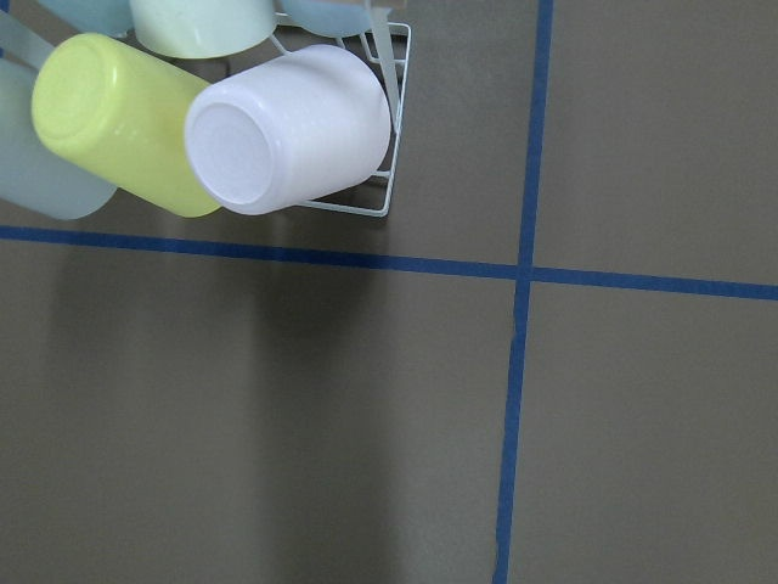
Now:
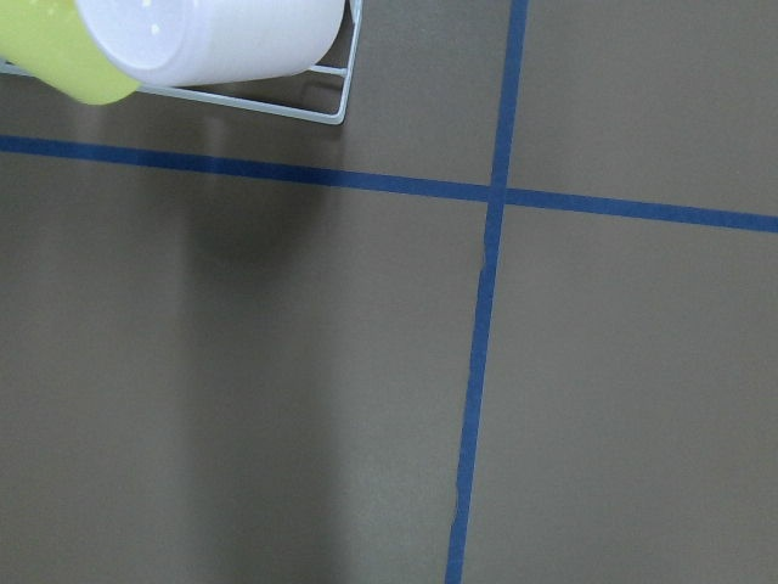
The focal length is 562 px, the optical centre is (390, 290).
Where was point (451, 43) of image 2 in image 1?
[479, 144]
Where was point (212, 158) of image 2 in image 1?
[276, 248]
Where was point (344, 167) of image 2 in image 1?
[389, 252]
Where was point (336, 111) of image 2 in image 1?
[381, 206]
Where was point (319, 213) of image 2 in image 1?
[368, 293]
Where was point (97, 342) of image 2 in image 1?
[179, 408]
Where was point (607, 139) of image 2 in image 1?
[620, 222]
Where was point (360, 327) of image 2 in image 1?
[405, 392]
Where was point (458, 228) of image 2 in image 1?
[490, 303]
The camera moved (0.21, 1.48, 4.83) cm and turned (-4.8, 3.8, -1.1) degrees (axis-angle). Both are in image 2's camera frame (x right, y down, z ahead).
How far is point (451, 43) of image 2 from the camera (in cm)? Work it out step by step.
In image 1: (479, 144)
Lens distortion: small
Corrected for the turn = (479, 144) rotated by (4.8, -3.8, 1.1) degrees = (446, 95)
Parallax in y = 95 − 43 = 52 px
Pixels from centre = 95 − 290 = -195 px
Depth = (focal length × move down − pixels from centre × move ahead) ÷ parallax = (562 × 1.48 − (-195) × 4.83) ÷ 52 = (831.76 − (-941.85)) ÷ 52 = 1773.61 ÷ 52 = 34.1 cm
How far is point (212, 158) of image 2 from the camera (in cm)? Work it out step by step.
In image 1: (276, 248)
Lens distortion: small
Corrected for the turn = (276, 248) rotated by (4.8, -3.8, 1.1) degrees = (237, 197)
Parallax in y = 197 − 158 = 39 px
Pixels from centre = 197 − 290 = -93 px
Depth = (focal length × move down − pixels from centre × move ahead) ÷ parallax = (562 × 1.48 − (-93) × 4.83) ÷ 39 = (831.76 − (-449.19)) ÷ 39 = 1280.95 ÷ 39 = 32.8 cm
